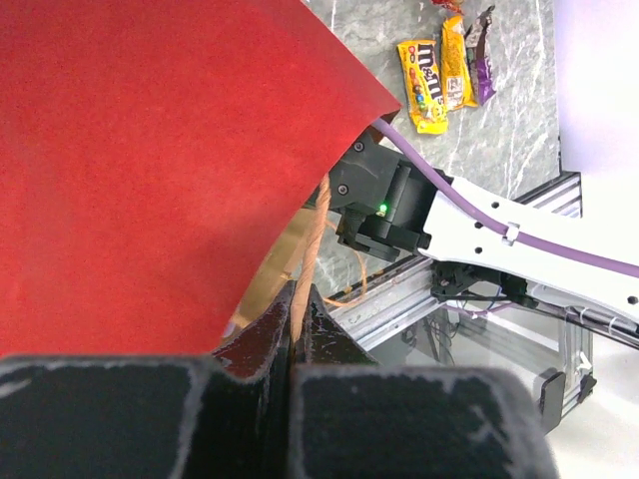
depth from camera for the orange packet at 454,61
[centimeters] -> The orange packet at 454,61 sits about 50.8 cm away.
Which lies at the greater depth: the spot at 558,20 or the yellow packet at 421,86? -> The spot at 558,20, I'd say.
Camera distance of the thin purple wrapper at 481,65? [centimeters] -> The camera is 51.9 cm from the thin purple wrapper at 481,65.
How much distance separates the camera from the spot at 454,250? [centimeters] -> The camera is 28.3 cm from the spot at 454,250.
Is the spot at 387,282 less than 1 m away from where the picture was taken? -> yes
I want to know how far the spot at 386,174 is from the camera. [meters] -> Its depth is about 0.234 m.
